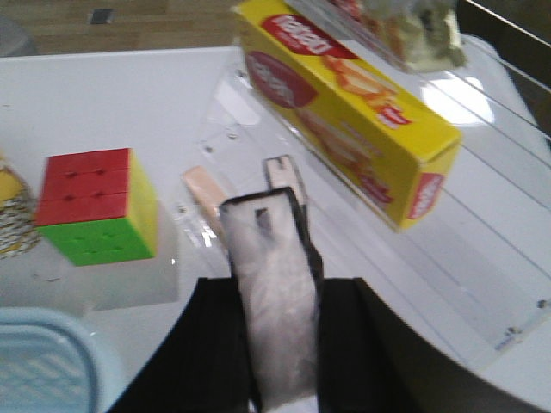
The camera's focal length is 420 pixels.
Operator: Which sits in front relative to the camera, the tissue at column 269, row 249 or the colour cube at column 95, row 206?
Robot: tissue
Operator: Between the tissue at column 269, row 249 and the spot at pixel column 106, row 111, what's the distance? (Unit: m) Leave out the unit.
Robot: 0.573
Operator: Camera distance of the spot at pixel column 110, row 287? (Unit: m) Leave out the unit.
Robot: 0.460
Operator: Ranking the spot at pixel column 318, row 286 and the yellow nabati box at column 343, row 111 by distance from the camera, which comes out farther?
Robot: yellow nabati box at column 343, row 111
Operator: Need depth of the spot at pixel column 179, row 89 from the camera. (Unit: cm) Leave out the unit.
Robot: 63.2
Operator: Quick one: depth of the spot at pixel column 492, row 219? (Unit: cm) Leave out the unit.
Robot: 49.3
